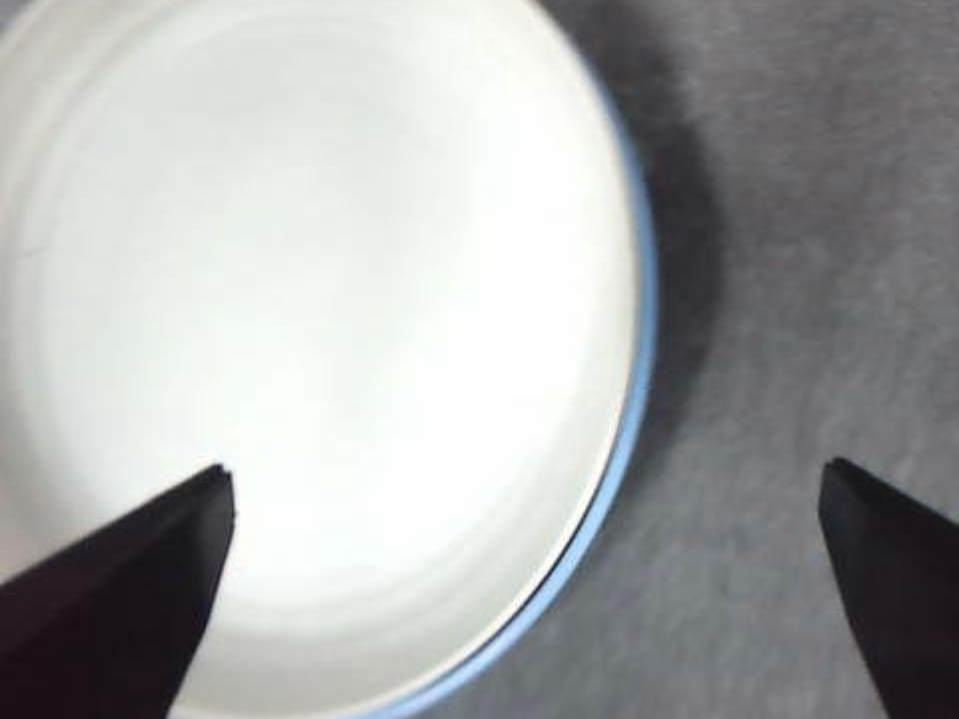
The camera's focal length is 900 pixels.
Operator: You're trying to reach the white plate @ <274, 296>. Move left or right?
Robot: left
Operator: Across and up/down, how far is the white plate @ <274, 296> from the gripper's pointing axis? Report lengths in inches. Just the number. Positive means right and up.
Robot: -2.8, -1.0
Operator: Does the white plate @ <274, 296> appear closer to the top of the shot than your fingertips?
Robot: yes
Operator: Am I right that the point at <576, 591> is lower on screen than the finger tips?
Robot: yes
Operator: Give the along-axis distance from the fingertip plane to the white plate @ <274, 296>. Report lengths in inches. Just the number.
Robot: 5.1
